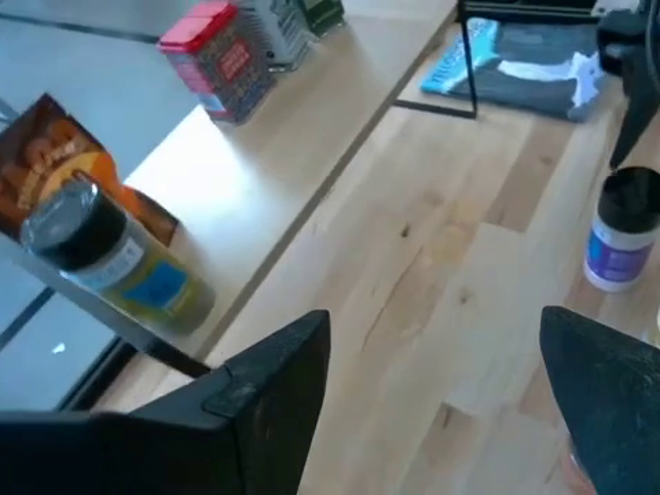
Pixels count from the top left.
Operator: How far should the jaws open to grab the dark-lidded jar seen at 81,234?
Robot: ~0.041 meters
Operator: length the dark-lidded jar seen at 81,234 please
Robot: ~0.109 meters
